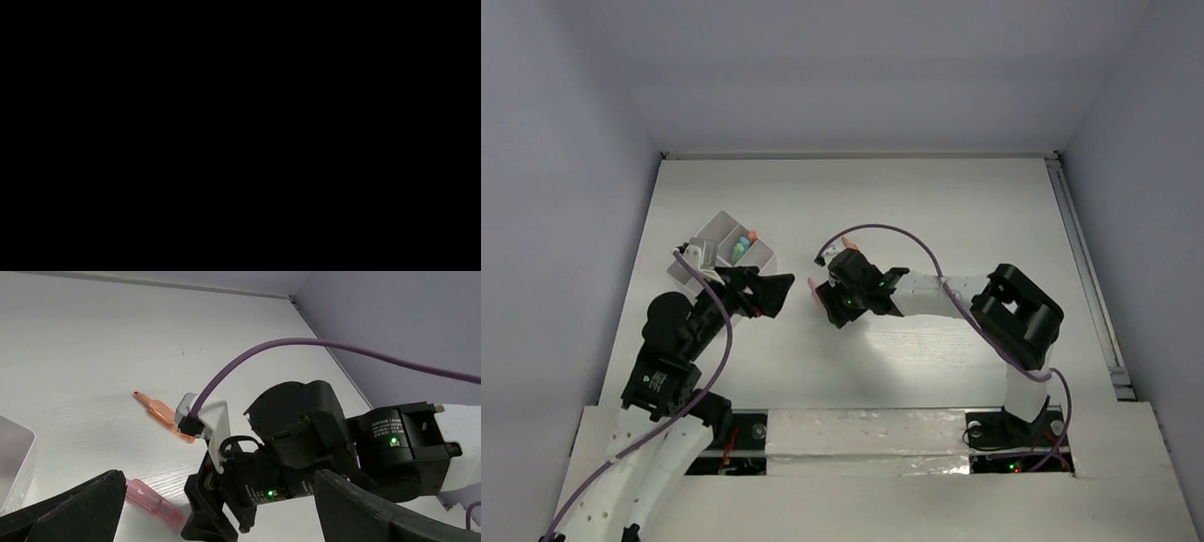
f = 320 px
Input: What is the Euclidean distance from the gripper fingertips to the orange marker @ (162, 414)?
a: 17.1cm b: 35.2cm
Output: b: 35.2cm
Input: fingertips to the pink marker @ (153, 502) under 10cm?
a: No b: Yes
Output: a: No
